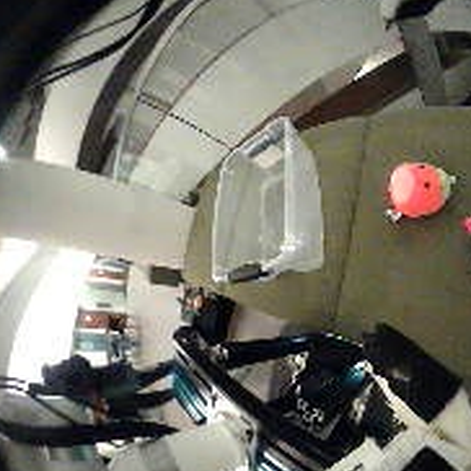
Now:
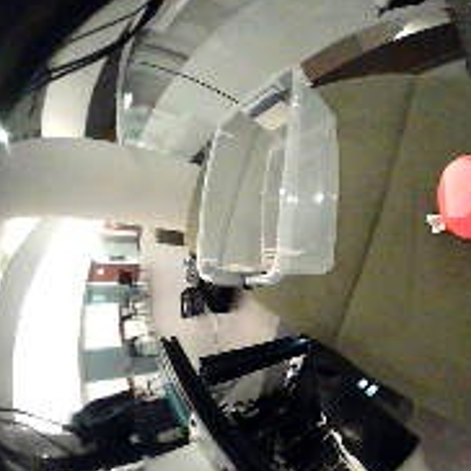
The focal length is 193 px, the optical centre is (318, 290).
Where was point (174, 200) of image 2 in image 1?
[173, 234]
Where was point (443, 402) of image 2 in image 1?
[435, 350]
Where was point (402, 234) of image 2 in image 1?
[373, 229]
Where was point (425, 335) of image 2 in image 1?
[404, 296]
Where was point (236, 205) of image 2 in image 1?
[241, 227]
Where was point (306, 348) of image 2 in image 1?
[308, 345]
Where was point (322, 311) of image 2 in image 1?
[319, 301]
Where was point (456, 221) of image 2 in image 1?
[404, 207]
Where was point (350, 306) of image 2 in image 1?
[342, 290]
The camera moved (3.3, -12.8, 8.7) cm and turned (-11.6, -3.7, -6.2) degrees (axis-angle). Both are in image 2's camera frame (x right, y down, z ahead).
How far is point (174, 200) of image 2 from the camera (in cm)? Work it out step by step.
Match in image 1: (173, 234)
Lens distortion: too large to triangulate
Depth by eye ~ 111.3 cm
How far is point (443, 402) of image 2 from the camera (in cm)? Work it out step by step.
Match in image 1: (435, 350)
Lens distortion: too large to triangulate
Depth by eye ~ 29.3 cm
